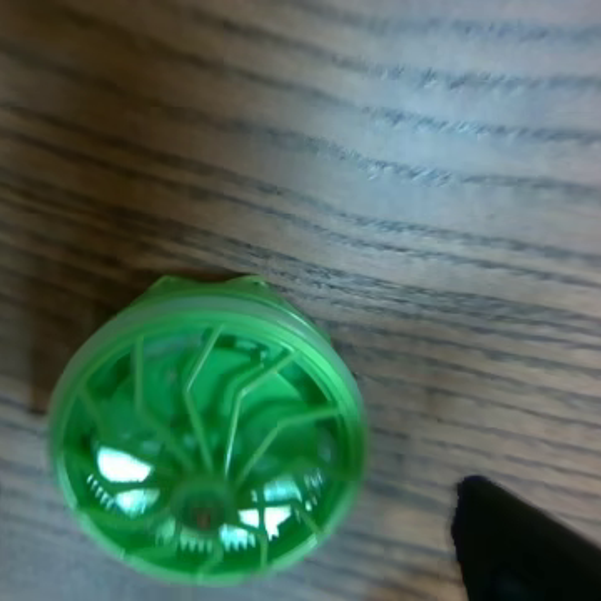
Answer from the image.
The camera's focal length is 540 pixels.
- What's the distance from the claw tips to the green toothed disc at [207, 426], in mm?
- 18 mm
